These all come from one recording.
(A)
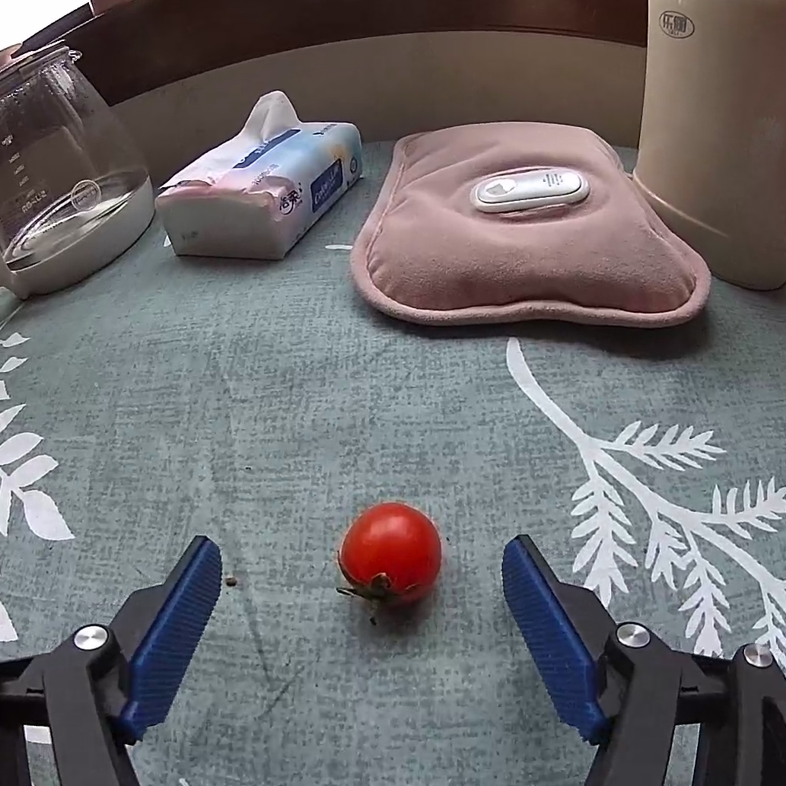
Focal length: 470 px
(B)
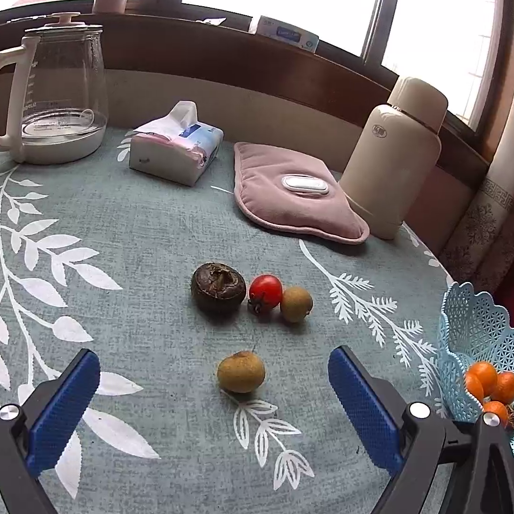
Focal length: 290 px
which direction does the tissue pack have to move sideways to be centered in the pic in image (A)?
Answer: right
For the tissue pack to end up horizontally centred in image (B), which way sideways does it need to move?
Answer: right
